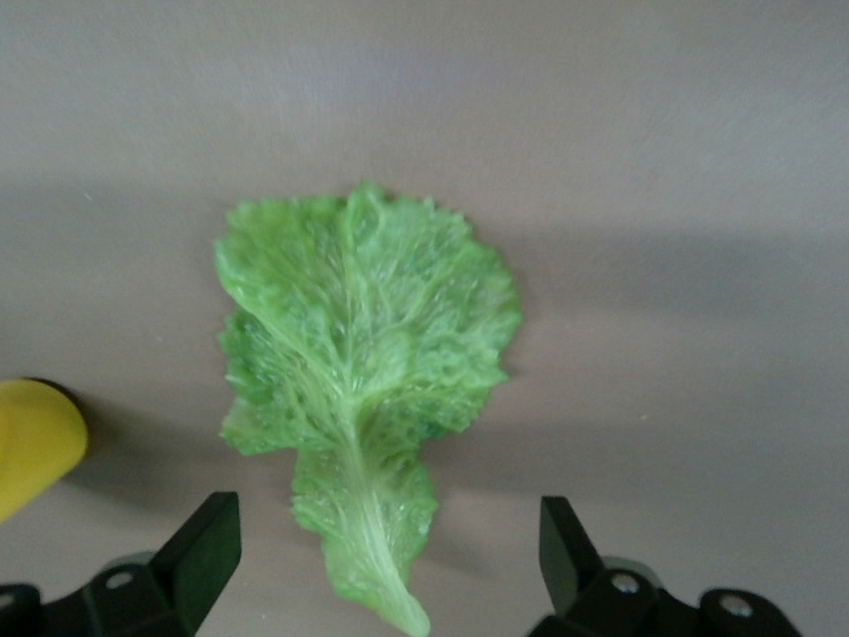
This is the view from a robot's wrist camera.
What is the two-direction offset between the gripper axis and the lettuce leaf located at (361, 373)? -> Move the gripper 1.4cm to the left and 3.6cm up.
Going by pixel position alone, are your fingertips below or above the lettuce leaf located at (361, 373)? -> In the image, the fingertips are below the lettuce leaf located at (361, 373).
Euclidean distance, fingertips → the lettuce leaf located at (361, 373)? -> It's 5.1cm.
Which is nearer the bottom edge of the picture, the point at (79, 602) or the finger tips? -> The point at (79, 602) is nearer the bottom of the picture than the finger tips.
